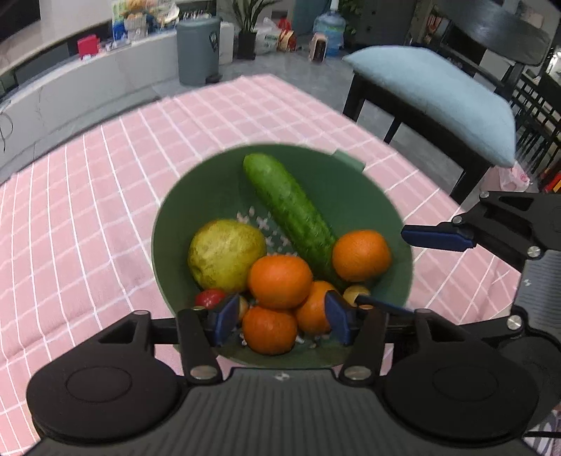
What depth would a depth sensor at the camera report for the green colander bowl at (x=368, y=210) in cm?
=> 23.4
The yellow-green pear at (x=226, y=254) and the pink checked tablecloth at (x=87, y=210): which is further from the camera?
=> pink checked tablecloth
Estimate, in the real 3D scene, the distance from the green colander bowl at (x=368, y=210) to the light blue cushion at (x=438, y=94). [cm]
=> 40.5
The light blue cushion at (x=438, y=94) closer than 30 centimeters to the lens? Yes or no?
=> no
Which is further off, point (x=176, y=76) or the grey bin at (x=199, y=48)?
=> point (x=176, y=76)
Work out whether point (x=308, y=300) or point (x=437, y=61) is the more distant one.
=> point (x=437, y=61)
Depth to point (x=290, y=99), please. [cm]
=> 46.4
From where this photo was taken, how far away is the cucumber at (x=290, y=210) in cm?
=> 22.1
